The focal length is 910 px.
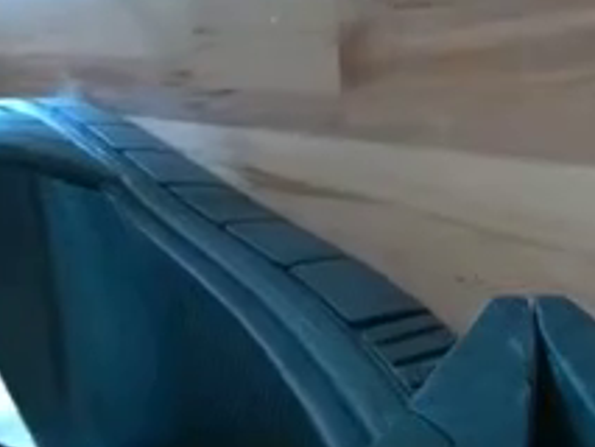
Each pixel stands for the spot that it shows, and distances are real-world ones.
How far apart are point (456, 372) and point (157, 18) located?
0.177m

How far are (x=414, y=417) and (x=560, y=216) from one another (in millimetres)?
65

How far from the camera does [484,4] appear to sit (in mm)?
135

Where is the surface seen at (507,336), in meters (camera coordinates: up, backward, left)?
(-0.011, -0.089, -0.021)

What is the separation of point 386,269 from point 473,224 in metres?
0.028

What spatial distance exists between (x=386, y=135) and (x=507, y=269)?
0.117ft

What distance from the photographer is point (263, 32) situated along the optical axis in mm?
193

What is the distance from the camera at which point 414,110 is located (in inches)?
6.06

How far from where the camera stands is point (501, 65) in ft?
0.440

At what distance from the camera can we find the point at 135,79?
10.10 inches

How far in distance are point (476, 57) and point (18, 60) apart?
243 mm

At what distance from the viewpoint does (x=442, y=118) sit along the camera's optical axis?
0.148 m

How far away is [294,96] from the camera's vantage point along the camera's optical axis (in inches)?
7.37

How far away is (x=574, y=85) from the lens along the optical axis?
0.122 m

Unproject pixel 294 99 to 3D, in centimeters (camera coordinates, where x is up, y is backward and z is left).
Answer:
(2.6, -18.8, 0.0)

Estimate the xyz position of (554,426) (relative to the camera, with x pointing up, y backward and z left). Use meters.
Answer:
(-0.019, -0.083, -0.024)

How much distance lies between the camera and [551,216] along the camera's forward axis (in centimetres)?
13.0
